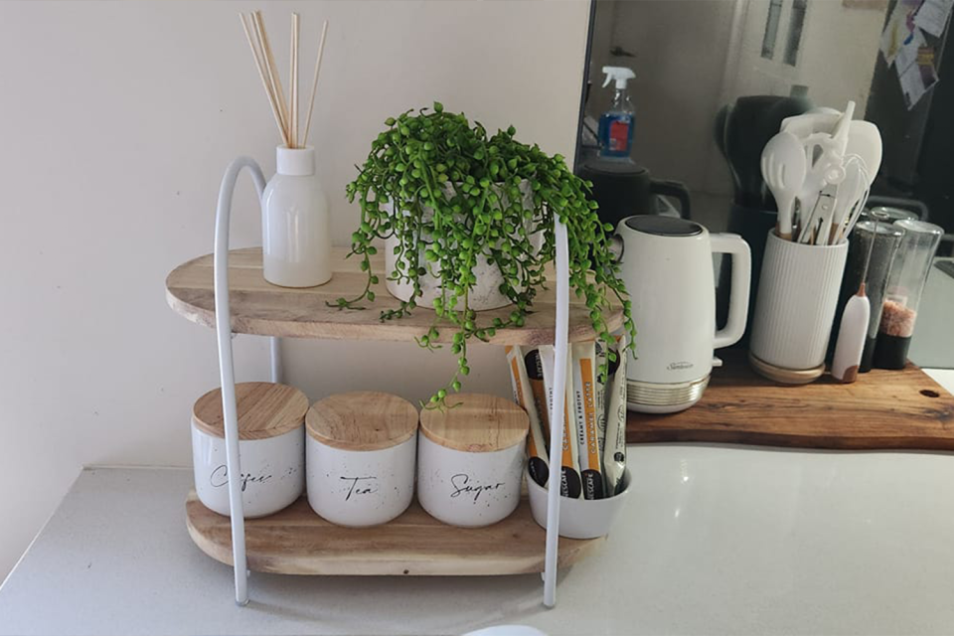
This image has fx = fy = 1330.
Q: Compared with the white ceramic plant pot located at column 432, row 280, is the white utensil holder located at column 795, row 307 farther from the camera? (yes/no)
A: yes
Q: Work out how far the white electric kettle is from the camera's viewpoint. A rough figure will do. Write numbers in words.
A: five feet
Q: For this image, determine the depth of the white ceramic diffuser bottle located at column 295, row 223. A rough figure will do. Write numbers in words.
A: four feet
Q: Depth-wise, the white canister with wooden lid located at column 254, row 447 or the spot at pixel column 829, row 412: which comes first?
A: the white canister with wooden lid located at column 254, row 447
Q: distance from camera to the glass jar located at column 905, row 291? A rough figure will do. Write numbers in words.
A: five feet
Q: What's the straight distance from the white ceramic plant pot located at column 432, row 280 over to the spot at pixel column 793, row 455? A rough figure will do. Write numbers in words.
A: two feet
